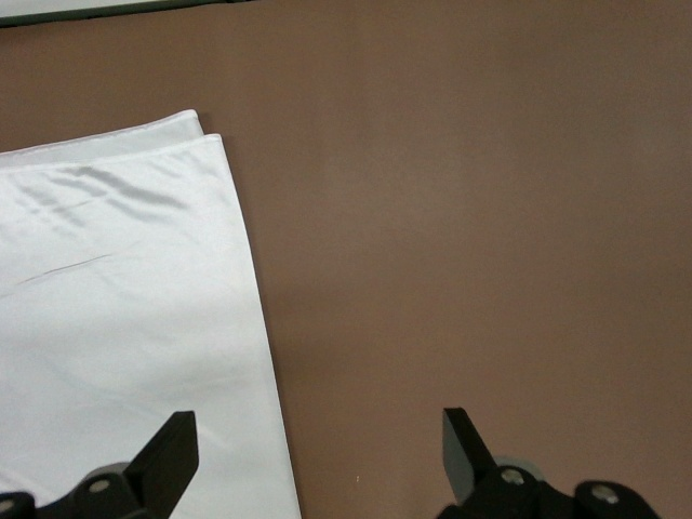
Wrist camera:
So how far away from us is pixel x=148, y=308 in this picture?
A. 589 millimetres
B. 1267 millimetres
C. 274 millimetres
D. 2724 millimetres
A.
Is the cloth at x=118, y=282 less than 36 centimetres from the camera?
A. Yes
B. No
B.
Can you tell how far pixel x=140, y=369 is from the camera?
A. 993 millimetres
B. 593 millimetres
B.
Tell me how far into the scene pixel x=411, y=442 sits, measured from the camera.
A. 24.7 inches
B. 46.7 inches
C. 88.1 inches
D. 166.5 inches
A.
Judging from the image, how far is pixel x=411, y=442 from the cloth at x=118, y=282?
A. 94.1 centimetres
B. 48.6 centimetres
B.
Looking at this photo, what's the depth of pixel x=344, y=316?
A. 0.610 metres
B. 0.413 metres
A.
